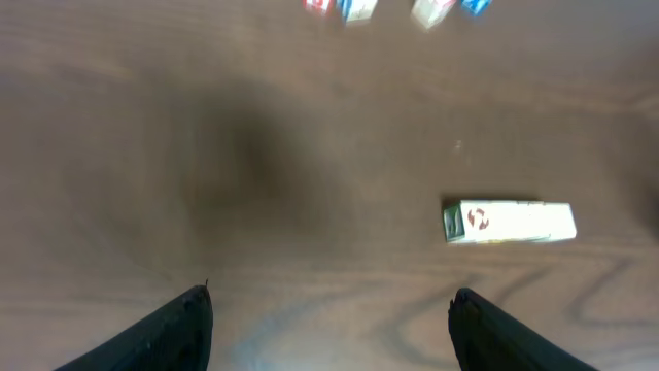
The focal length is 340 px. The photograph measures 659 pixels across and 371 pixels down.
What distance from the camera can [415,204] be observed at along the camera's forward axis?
12.06 inches

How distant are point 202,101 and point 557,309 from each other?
375 millimetres

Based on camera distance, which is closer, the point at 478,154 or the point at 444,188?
the point at 444,188

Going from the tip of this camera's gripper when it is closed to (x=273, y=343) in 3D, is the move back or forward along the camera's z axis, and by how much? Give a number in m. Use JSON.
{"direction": "forward", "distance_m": 0.145}

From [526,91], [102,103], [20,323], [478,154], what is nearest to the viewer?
[20,323]

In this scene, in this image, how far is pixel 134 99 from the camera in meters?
0.269

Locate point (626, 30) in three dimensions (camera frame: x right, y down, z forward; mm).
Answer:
(433, -229, 487)

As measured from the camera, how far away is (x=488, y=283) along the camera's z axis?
30.1 cm

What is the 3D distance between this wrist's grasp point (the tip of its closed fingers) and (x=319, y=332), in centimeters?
17.4

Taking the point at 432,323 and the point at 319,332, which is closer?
the point at 319,332

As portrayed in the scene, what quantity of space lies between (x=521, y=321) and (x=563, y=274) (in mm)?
72

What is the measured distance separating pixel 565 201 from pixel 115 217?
0.424 metres

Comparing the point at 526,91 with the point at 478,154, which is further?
the point at 526,91

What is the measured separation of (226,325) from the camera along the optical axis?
236 mm

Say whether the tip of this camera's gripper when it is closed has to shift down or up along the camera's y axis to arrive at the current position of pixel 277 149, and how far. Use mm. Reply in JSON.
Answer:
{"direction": "up", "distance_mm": 65}

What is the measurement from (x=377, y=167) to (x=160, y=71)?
8.09 inches

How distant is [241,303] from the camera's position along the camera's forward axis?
243mm

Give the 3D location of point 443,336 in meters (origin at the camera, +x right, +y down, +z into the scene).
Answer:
(0.092, 0.124, 0.276)

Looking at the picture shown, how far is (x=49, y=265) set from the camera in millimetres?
220

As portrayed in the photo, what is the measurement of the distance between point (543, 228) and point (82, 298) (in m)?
0.366

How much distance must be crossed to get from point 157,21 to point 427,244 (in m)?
0.313

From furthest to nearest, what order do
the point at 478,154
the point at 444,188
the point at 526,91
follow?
1. the point at 526,91
2. the point at 478,154
3. the point at 444,188

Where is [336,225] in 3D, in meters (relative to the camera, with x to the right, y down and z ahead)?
(0.004, 0.032, 0.280)

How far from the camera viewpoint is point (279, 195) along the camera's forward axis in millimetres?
276

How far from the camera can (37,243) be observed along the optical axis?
22.2 cm

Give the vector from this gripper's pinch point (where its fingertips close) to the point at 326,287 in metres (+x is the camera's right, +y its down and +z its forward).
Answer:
(-0.003, 0.045, 0.167)

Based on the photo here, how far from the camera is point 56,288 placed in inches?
8.53
